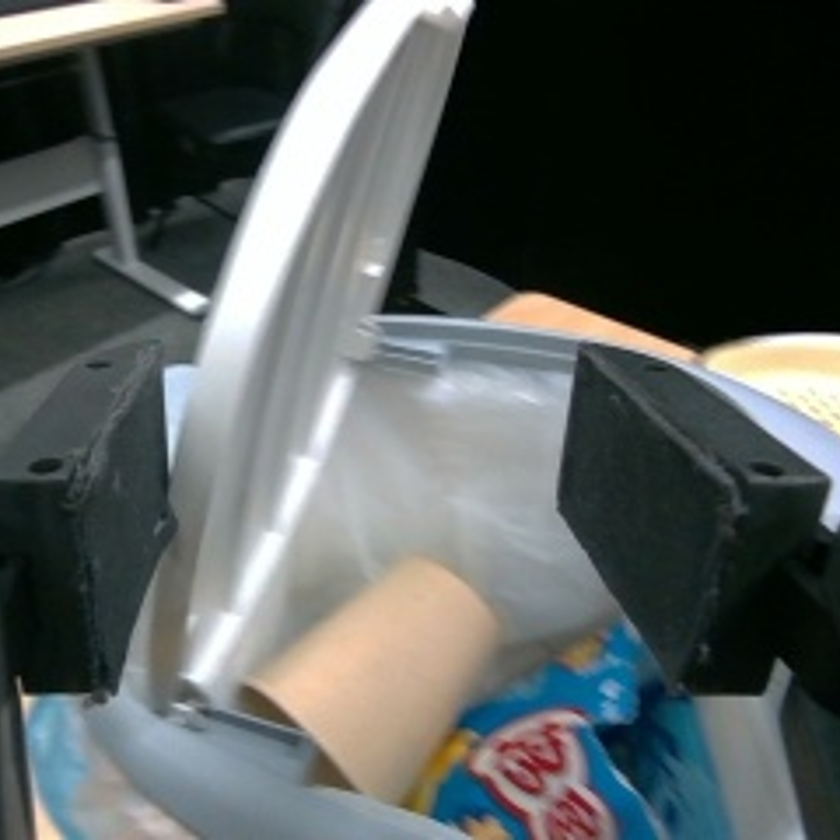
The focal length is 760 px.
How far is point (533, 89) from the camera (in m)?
1.225
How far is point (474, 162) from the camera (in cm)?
142.9
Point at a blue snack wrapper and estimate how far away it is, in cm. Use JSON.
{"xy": [526, 750], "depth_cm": 26.0}
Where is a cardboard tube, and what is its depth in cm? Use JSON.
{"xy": [386, 673], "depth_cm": 26.1}
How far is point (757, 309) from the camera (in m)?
1.015
